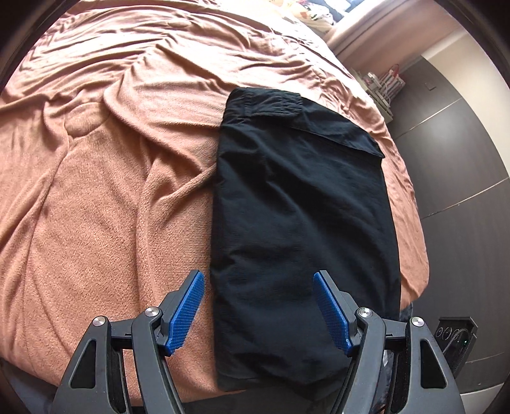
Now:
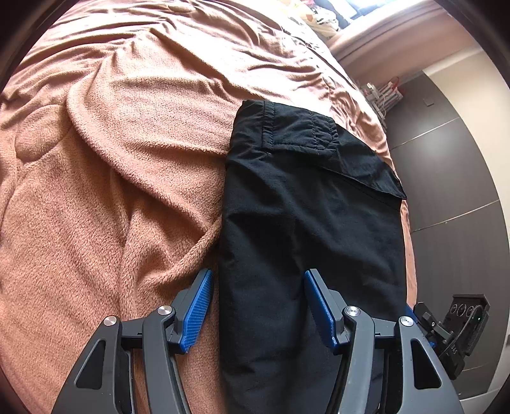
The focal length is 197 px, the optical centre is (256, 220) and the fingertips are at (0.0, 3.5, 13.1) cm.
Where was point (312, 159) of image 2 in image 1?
[280, 121]
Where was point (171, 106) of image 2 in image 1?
[179, 100]
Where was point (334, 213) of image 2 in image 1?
[304, 158]
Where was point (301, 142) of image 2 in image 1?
[271, 110]
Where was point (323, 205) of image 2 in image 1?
[292, 151]
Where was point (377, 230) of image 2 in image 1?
[352, 178]
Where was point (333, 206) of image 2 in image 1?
[303, 153]
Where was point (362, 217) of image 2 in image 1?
[334, 165]
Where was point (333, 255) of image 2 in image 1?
[304, 185]
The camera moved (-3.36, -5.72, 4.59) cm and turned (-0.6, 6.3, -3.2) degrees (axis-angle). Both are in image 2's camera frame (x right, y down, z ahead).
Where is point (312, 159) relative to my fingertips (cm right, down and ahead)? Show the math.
In image 1: (280, 121)
Lens distortion: small
With the camera's turn undone = (280, 121) rotated by (0.6, -6.3, 3.2) degrees = (264, 120)
Disparity in x = 264 - 312 = -48 px
Pixels from centre = 264 - 256 = 8 px
Depth = (focal length * move right - pixels from centre * move ahead) / disparity = (197 * (-3.36) - 8 * 4.59) / (-48) = (-661.92 - 36.72) / (-48) = -698.64 / (-48) = 14.6 cm
Right of the camera ~ 4.5 cm
Down from the camera ~ -4.8 cm
Offset = (right, down, depth) - fingertips = (4.5, -4.8, 14.6) - (0.0, 3.5, 13.1) = (4.5, -8.3, 1.5) cm
Between the fingers? no
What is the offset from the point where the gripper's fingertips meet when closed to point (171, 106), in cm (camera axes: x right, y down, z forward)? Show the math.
In image 1: (179, 100)
Lens distortion: too large to triangulate
Depth by eye ~ 13.5 cm
Right of the camera ~ -7.2 cm
Down from the camera ~ -9.7 cm
Offset = (right, down, depth) - fingertips = (-7.2, -9.7, 13.5) - (0.0, 3.5, 13.1) = (-7.2, -13.2, 0.4) cm
Between the fingers? no
